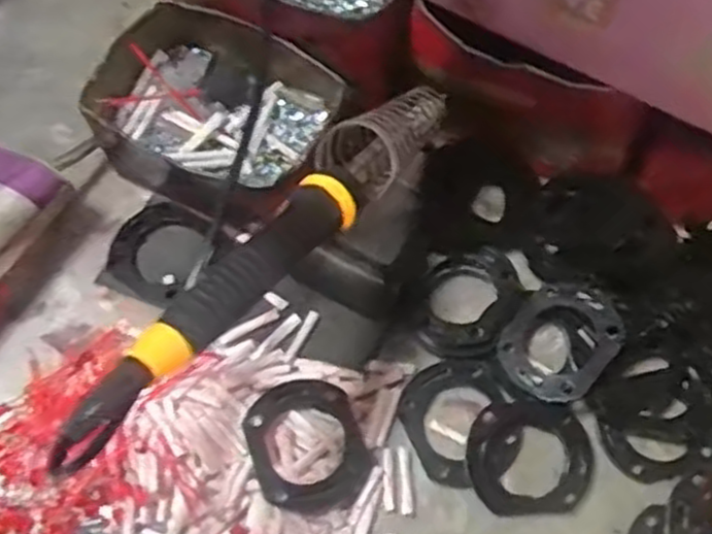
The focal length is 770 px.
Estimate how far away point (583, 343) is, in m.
0.36
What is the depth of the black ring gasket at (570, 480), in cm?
35.2
